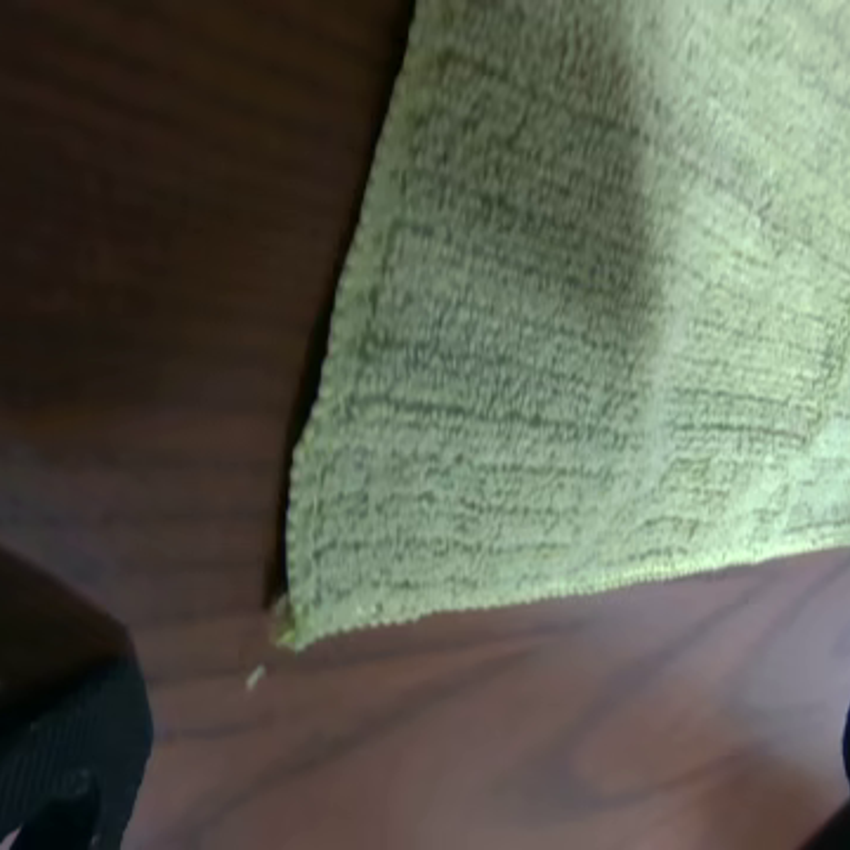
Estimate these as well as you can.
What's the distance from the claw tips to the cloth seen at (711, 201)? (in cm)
10.4 cm.
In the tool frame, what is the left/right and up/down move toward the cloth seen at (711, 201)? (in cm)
Right 4.4 cm and up 4.6 cm.
